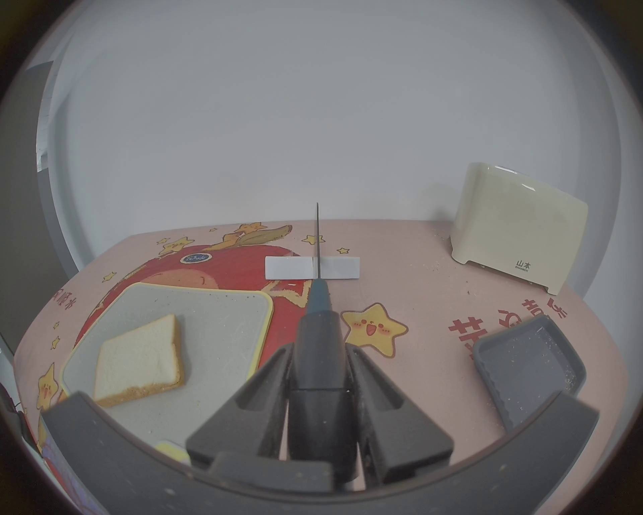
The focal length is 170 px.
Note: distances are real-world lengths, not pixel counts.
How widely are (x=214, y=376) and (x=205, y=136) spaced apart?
1.494 feet

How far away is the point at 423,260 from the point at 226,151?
1.483 feet

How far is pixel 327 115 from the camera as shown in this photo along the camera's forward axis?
11.71 inches

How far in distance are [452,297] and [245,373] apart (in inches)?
8.93

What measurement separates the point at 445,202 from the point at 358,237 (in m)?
0.292

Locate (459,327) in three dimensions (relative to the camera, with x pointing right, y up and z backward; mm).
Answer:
(139, -70, -138)

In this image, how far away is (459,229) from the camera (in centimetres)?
23.9

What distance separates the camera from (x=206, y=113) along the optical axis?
27.3cm

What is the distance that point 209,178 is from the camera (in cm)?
35.1

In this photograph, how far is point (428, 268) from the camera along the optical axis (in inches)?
9.03

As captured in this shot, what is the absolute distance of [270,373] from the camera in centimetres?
6.4

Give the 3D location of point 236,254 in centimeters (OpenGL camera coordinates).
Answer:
(-14.2, 0.6, -27.4)

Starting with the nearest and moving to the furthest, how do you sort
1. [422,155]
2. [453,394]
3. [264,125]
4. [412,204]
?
[453,394]
[264,125]
[422,155]
[412,204]

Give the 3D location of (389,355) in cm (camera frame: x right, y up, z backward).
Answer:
(5.6, -8.0, -12.5)

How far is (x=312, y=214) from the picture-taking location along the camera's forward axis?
0.407 m

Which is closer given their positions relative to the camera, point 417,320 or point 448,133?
point 417,320

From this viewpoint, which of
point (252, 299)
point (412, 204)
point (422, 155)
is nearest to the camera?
point (252, 299)

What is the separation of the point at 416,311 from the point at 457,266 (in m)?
0.140

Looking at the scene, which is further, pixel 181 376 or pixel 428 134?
pixel 428 134

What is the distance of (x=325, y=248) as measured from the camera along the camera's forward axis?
0.284 m

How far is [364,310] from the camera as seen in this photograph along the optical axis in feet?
0.557

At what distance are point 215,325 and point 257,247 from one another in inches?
6.62

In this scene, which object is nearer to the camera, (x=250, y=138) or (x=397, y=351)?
(x=397, y=351)
